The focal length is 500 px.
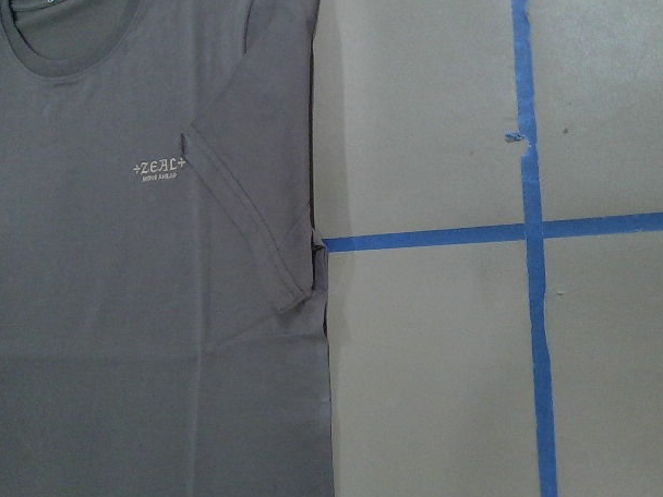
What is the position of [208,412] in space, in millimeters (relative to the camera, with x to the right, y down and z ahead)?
(-92, 123, 380)

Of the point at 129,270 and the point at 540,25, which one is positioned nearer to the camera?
the point at 540,25

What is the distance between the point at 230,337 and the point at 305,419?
0.082 meters

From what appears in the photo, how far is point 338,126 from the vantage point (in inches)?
13.97

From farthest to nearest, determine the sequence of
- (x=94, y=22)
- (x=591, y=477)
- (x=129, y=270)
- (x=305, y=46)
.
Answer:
(x=94, y=22)
(x=129, y=270)
(x=305, y=46)
(x=591, y=477)

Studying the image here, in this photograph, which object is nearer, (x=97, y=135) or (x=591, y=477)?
(x=591, y=477)

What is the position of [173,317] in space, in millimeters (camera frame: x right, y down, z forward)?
(-124, 55, 399)

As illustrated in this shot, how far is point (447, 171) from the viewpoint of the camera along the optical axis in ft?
1.053

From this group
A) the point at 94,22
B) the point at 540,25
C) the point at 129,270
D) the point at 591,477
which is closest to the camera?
the point at 591,477

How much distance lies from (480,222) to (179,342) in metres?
0.244

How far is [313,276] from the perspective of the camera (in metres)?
0.353

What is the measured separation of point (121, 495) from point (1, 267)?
246 millimetres

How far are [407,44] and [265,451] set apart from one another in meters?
0.299

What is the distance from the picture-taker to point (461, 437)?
30.7 cm

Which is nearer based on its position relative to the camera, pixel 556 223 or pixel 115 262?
pixel 556 223

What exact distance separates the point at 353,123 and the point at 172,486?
0.305 m

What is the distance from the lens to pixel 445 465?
30.9 cm

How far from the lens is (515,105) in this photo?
1.006 feet

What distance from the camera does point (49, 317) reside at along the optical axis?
456mm

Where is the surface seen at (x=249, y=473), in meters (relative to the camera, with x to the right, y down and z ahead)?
(-0.059, 0.162, 0.364)

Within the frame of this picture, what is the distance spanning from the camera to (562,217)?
0.958ft

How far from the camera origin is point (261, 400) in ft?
1.192

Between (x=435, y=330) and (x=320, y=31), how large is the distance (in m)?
0.228
